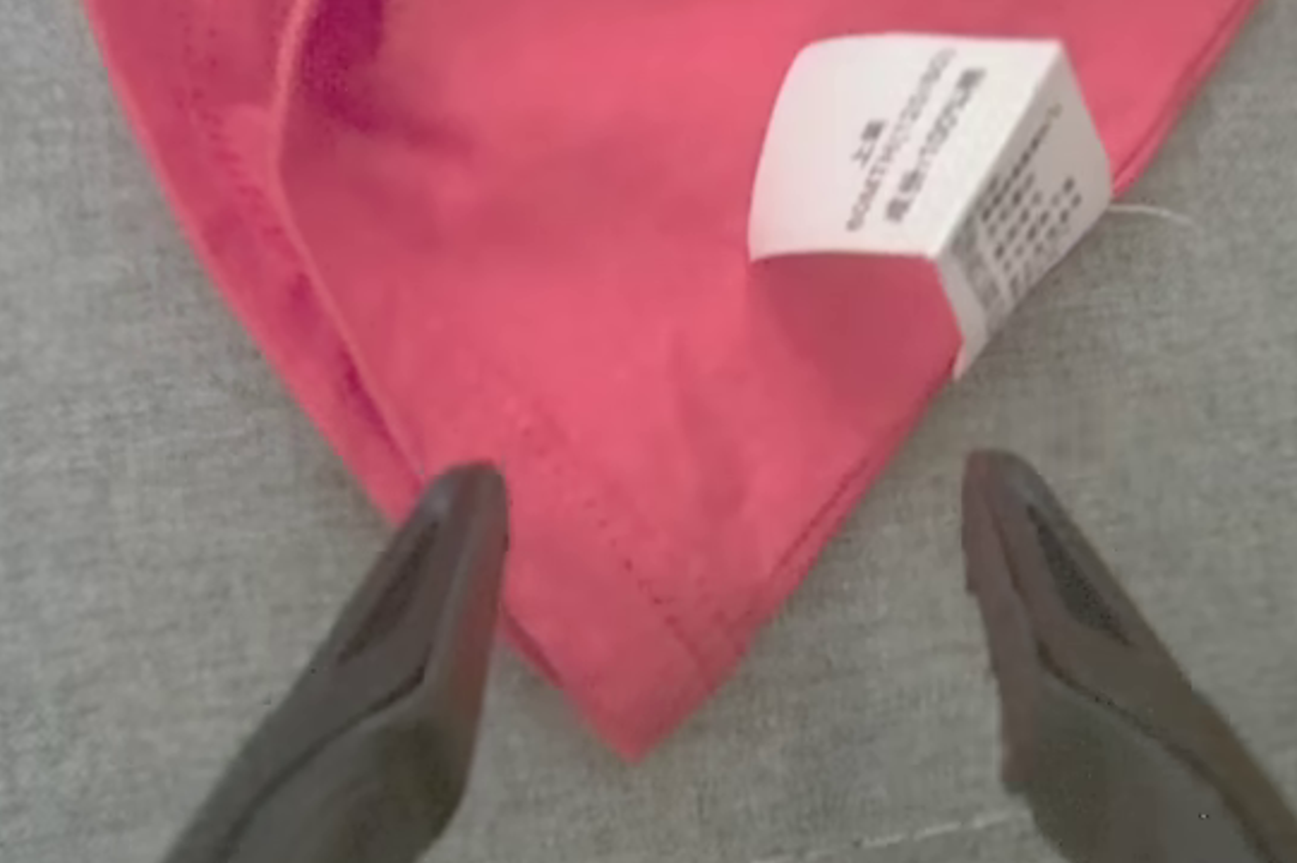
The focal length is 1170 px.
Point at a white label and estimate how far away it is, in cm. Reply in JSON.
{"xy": [928, 140], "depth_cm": 11.1}
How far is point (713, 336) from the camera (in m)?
0.130
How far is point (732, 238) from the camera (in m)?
0.130
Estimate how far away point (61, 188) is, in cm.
12.7
